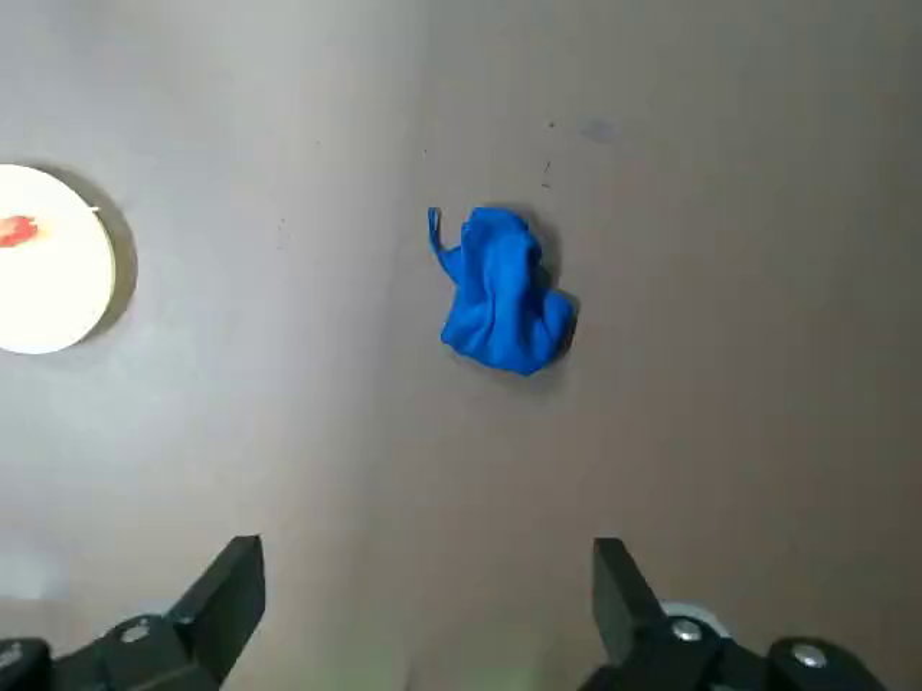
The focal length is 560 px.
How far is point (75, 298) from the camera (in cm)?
55.1
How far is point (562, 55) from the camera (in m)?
0.516
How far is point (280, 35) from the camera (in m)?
0.519
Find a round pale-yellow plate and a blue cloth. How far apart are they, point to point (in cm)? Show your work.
Round pale-yellow plate: at (55, 274), depth ~ 54.8 cm
Blue cloth: at (507, 323), depth ~ 51.9 cm
Difference across the image ~ 44.8 cm
Depth difference = 54.8 - 51.9 = 2.9 cm
Total distance = sqrt(difference across the image**2 + depth difference**2) = sqrt(44.8**2 + 2.9**2) = 44.9 cm
